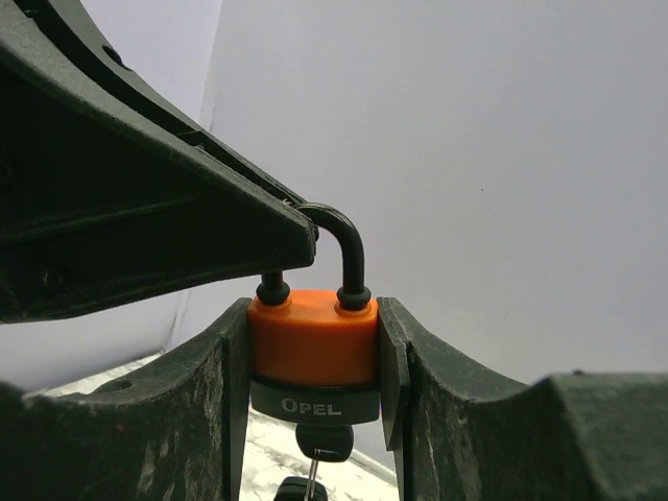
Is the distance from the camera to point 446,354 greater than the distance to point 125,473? Yes.
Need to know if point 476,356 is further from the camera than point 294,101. No.
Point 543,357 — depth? 0.600 meters.
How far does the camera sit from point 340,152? 0.713 meters.
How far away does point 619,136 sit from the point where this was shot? 0.546 meters.
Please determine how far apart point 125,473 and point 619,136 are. 0.666 meters.
